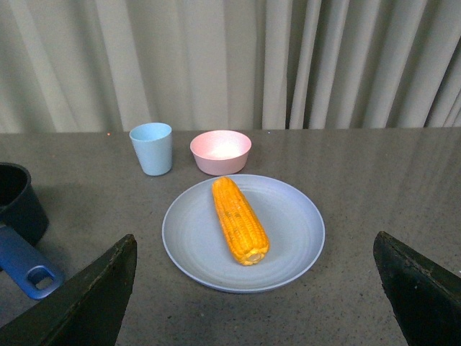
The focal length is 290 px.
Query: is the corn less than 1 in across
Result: no
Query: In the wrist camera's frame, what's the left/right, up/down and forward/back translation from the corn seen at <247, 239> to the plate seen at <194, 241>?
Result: left: 2.8 in, then down: 0.6 in, then forward: 2.0 in
